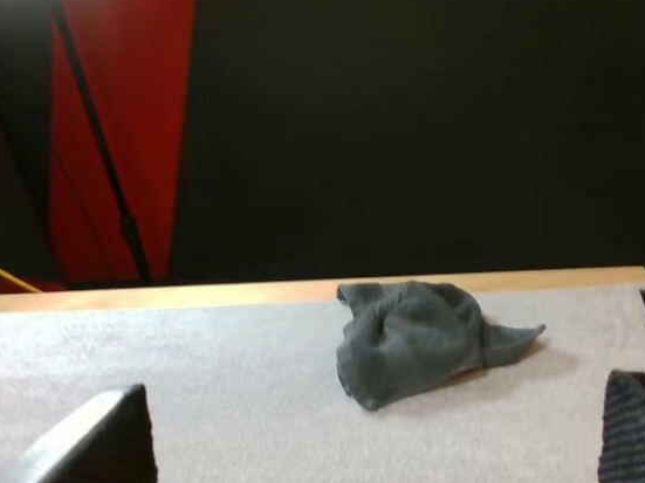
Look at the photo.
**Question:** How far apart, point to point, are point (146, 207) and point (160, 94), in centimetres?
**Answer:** 27.5 cm

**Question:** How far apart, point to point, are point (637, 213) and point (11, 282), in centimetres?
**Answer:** 123.8 cm

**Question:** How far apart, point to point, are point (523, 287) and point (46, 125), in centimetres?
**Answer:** 112.6 cm

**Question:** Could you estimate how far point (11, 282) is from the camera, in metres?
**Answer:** 1.513 m

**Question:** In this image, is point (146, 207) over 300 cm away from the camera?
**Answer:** no

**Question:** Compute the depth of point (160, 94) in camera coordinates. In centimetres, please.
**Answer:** 144.3 cm

